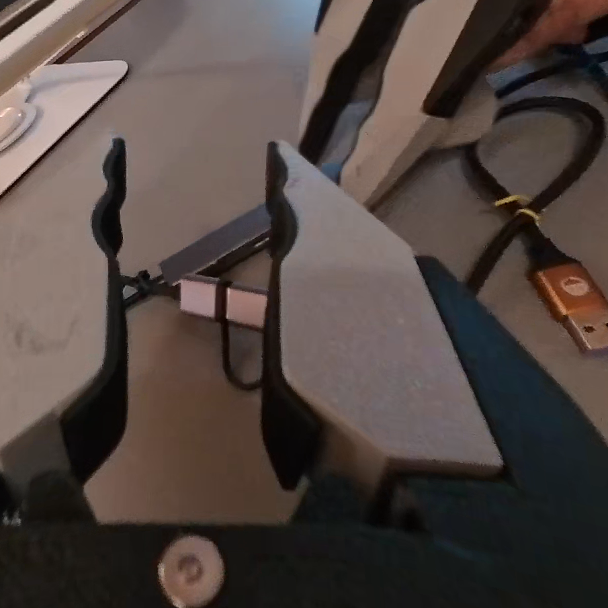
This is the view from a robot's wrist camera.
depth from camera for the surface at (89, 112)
Approximately 38.4 centimeters
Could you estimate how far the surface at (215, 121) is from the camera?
Approximately 32.5 centimeters
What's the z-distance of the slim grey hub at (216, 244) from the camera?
Approximately 24.3 centimeters
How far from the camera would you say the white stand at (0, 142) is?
Approximately 37.4 centimeters
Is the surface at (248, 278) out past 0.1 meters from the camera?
Yes
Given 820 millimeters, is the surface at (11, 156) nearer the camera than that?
Yes
